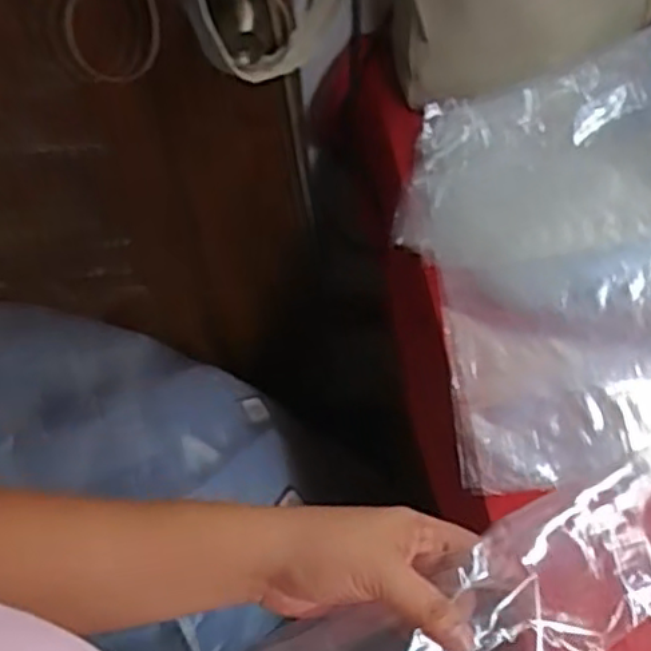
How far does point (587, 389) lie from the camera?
69.1 cm

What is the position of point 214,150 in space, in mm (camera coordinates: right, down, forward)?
(-105, -165, 899)

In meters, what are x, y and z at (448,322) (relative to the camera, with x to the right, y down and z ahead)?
(0.114, 0.002, 0.740)

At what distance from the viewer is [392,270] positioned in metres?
1.109

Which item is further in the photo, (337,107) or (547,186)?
(337,107)

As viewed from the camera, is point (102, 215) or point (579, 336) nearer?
point (579, 336)

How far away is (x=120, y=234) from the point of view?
37.92 inches

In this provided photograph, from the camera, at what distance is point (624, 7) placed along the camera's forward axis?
0.819 m

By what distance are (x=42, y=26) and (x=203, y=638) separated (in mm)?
599

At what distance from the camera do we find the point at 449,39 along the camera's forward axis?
0.849 metres

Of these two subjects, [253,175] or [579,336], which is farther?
[253,175]

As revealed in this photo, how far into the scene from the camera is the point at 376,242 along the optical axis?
3.526 ft

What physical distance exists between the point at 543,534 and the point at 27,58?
60.2 centimetres

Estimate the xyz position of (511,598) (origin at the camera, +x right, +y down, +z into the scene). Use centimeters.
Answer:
(10.6, 15.4, 43.1)

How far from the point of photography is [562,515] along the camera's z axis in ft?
1.451

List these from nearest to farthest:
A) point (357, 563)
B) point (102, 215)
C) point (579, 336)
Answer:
point (357, 563) → point (579, 336) → point (102, 215)

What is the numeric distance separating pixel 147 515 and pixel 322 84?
2.281ft

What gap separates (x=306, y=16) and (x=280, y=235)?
0.909 ft

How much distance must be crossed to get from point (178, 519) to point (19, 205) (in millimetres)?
557

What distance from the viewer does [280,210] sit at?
0.989 metres

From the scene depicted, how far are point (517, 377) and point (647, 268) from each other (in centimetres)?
15.7

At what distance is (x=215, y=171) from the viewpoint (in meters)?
0.924

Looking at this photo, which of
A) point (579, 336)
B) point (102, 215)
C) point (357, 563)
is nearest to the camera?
point (357, 563)
